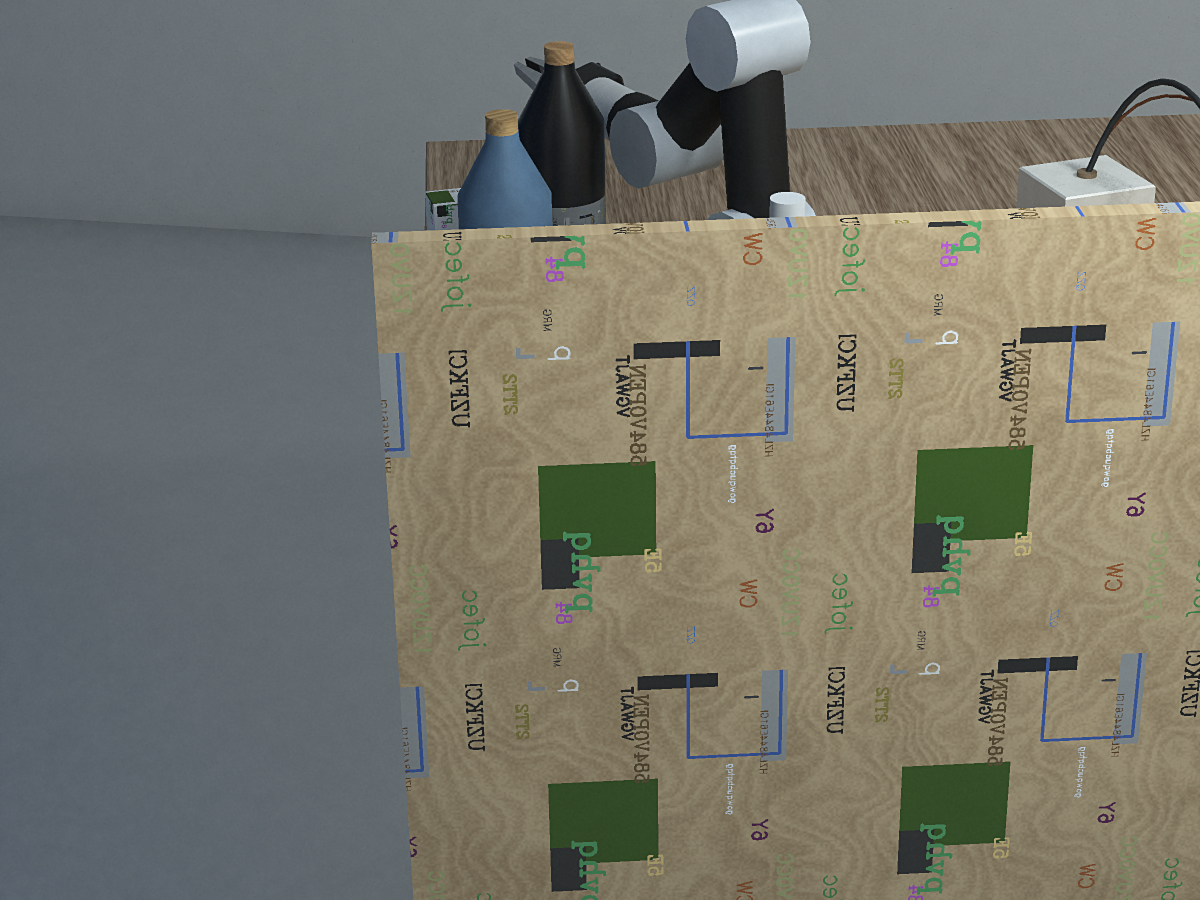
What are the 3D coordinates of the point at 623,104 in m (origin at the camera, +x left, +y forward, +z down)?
(-0.025, 2.508, -0.363)

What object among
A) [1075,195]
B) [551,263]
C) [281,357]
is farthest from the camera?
[281,357]

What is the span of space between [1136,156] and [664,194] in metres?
0.600

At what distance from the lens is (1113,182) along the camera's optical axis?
2567 millimetres

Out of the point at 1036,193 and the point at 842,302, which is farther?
the point at 1036,193

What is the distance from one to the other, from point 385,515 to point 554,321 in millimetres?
2126

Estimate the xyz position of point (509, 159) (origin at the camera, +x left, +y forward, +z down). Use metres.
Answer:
(0.083, 2.195, -0.267)

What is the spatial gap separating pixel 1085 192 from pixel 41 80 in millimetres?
2851

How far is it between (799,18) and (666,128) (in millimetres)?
186

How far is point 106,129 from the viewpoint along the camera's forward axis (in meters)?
4.844

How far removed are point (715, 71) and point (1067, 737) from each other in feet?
2.639

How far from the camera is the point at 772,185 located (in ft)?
7.802

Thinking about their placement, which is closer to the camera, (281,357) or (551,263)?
(551,263)

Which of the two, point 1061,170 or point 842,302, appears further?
point 1061,170

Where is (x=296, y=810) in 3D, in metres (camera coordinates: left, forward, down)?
(0.388, 3.056, 0.461)

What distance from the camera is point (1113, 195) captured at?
100.24 inches

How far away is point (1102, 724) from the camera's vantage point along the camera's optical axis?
1852 millimetres

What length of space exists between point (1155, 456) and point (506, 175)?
71.2 centimetres

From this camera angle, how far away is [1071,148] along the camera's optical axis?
118.31 inches

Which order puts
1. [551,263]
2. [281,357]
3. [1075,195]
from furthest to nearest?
[281,357]
[1075,195]
[551,263]

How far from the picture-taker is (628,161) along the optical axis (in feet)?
8.121

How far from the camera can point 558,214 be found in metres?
2.418

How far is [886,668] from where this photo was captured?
1.817 m
